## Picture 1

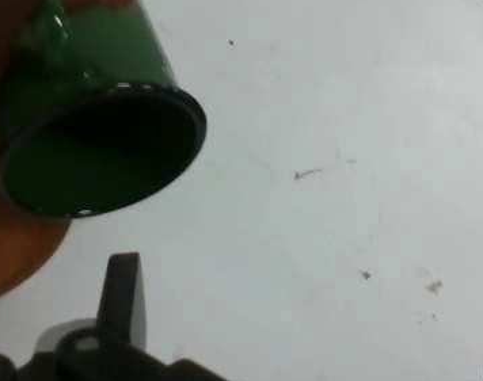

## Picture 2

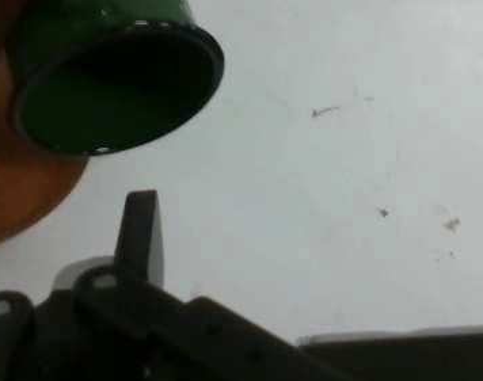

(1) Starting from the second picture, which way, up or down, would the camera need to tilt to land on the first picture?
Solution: Up.
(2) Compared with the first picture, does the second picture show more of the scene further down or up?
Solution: Down.
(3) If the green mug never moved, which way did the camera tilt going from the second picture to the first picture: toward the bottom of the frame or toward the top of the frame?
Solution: Toward the top of the frame.
